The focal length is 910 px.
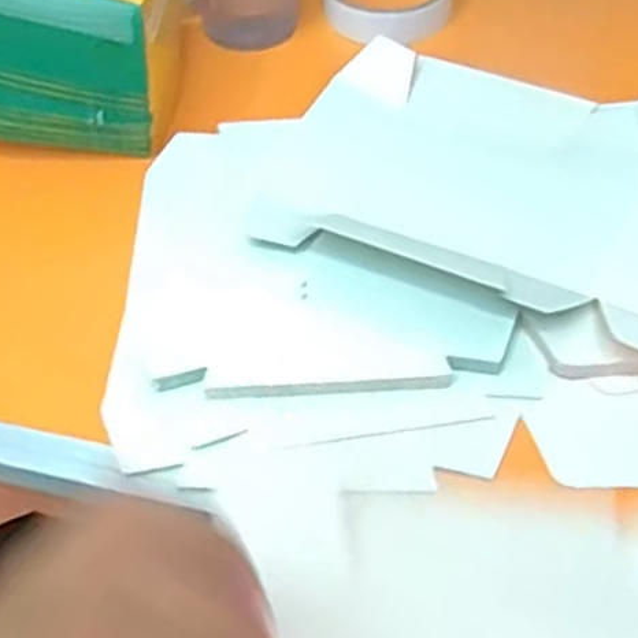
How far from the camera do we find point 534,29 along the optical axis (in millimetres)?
579

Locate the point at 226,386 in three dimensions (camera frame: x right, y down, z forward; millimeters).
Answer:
(-40, 29, 395)

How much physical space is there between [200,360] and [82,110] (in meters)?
0.162

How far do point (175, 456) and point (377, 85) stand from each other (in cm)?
24.6

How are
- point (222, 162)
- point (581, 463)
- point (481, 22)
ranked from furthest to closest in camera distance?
point (481, 22) → point (222, 162) → point (581, 463)

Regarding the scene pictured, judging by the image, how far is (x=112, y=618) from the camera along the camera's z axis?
0.155 metres

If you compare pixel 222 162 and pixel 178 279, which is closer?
pixel 178 279

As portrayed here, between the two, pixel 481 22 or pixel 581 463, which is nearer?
pixel 581 463

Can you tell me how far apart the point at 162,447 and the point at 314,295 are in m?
0.099

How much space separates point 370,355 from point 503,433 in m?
0.067

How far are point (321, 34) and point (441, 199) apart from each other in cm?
18.4

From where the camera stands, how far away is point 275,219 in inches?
17.77

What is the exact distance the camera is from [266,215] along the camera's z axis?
452 mm

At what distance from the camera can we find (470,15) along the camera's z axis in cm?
58.5

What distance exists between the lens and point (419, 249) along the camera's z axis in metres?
0.444

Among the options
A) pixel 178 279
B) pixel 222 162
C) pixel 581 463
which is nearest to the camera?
pixel 581 463

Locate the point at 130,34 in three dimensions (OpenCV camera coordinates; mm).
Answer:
(-94, -142, 449)

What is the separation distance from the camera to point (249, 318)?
417mm

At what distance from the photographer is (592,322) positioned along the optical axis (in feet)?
1.332

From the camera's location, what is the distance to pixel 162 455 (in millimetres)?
384

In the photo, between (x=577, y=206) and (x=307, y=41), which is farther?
(x=307, y=41)

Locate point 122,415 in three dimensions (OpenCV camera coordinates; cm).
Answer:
(-8.4, 4.1, 39.7)

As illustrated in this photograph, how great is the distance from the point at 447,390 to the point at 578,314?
0.233 feet
